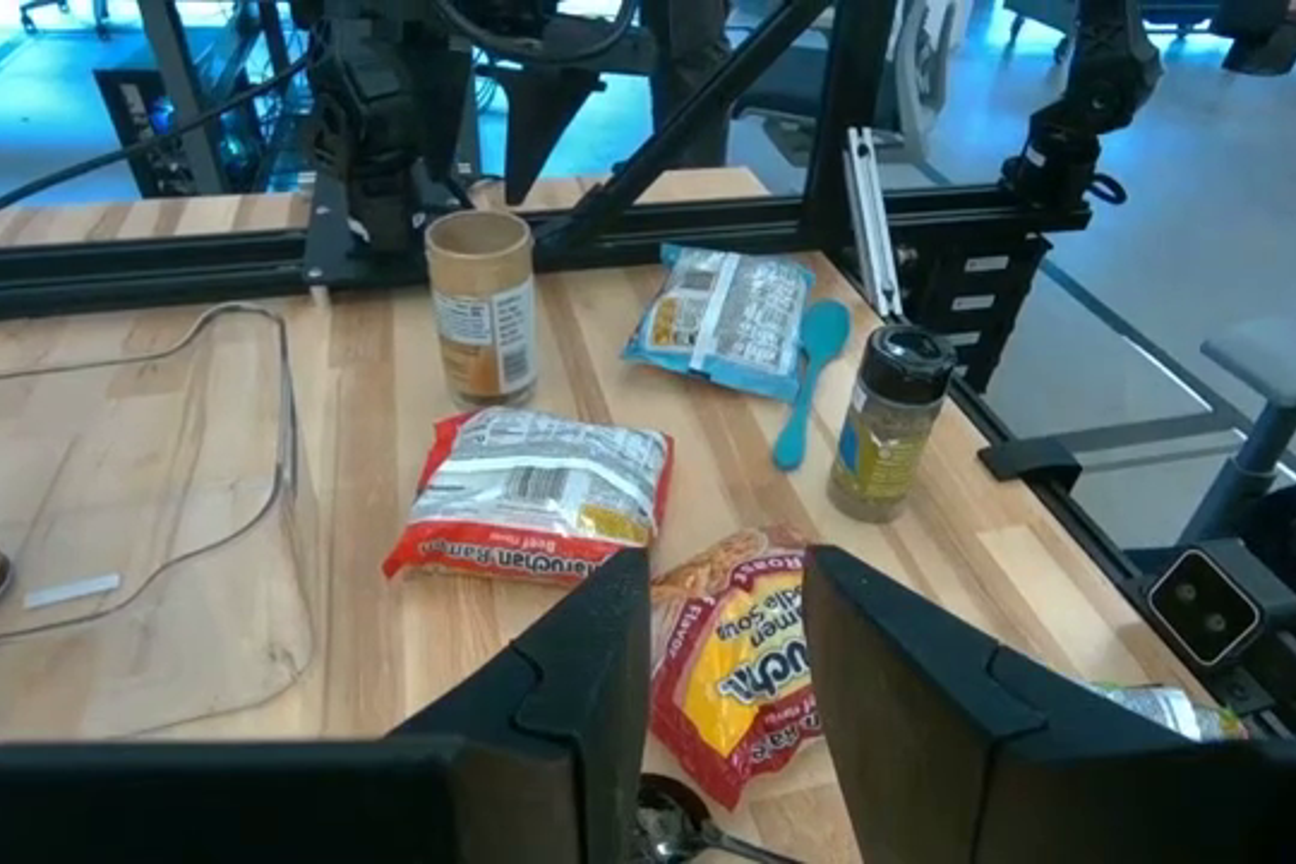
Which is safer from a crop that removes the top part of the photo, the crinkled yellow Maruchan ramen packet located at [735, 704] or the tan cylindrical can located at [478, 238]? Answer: The crinkled yellow Maruchan ramen packet
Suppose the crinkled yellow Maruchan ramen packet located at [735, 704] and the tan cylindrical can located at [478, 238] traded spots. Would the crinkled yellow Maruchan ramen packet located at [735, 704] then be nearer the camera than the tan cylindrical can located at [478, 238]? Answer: No
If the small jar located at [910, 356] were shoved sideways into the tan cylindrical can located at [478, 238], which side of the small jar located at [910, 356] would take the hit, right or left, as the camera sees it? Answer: Left
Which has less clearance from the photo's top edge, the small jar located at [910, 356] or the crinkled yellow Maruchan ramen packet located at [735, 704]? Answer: The small jar
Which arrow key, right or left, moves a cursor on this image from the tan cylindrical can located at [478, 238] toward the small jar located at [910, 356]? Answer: Right
